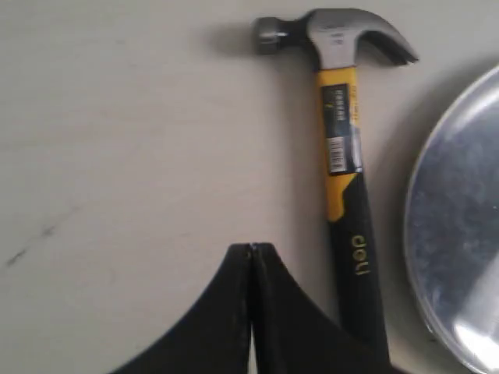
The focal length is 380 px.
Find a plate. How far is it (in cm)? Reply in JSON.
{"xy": [460, 234], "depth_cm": 29.4}
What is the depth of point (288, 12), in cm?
27.6
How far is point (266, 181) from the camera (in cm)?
27.8
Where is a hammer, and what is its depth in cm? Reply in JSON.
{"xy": [347, 156], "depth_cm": 25.5}
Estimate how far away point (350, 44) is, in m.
0.257
